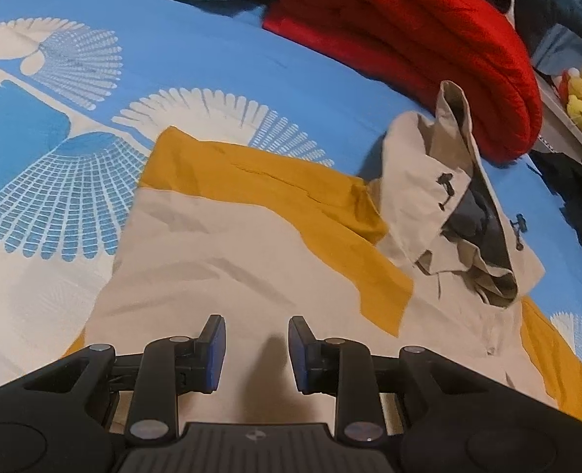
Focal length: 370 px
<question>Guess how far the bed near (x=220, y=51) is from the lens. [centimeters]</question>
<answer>about 47.2 cm</answer>
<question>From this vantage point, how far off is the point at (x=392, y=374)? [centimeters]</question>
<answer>about 9.5 cm</answer>
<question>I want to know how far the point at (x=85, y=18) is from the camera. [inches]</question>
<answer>about 15.8 in</answer>
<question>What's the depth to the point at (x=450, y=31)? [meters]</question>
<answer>about 0.488 m</answer>
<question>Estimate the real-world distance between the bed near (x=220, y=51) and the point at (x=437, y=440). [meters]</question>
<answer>about 0.530 m</answer>
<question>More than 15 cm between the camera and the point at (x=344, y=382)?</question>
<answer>no</answer>
